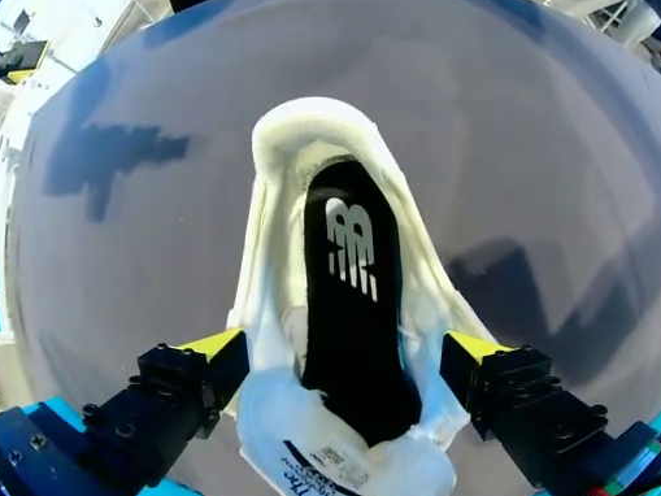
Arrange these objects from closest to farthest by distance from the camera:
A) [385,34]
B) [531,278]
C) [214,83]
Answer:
[531,278], [385,34], [214,83]

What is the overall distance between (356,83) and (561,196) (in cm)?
20.4

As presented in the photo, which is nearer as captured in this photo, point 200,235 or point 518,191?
point 518,191

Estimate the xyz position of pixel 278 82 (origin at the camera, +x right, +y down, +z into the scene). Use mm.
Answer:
(-48, -145, 209)

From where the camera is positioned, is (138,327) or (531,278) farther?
(138,327)

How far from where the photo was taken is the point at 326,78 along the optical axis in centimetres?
20.3

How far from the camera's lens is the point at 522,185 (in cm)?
17.8

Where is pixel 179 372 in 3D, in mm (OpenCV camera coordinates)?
(-44, 37, 66)

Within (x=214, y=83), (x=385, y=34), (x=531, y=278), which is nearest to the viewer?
(x=531, y=278)

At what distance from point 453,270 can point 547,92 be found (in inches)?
8.21

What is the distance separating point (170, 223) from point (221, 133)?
9.3 centimetres

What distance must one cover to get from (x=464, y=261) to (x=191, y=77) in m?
0.315

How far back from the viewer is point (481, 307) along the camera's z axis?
0.590ft

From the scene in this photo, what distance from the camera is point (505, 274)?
0.178 meters

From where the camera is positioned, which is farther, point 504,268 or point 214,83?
point 214,83

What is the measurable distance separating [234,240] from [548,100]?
0.318 m

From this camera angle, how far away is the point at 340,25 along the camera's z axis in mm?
204

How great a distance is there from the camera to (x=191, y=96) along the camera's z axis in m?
0.222

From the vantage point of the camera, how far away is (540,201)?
0.574 feet

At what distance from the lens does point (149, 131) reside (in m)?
0.228

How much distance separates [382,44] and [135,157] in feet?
0.901

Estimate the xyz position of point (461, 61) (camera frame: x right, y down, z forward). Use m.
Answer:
(0.118, -0.169, 0.187)

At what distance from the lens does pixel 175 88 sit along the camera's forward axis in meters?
0.226
